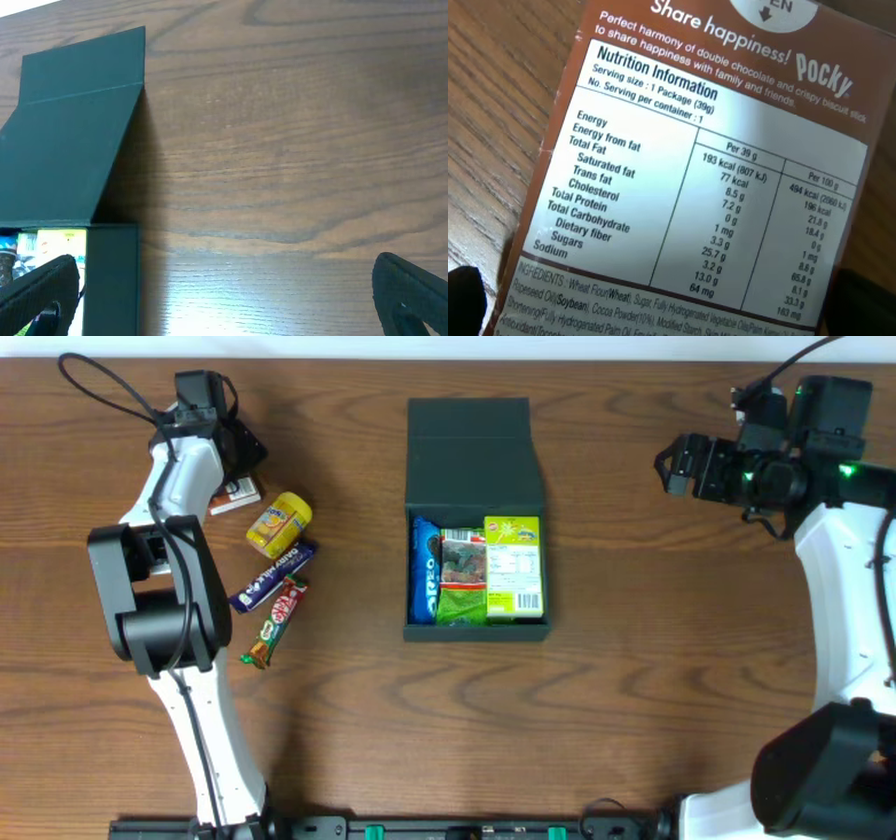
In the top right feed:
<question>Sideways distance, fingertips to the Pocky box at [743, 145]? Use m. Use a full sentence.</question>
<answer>The arm's lateral step to align the jaws with the Pocky box at [743, 145] is 0.022 metres right.</answer>
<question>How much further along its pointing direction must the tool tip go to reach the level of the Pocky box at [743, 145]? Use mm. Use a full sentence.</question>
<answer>Along the tool axis, the Pocky box at [743, 145] sits beyond the tool tip by 8 millimetres.</answer>
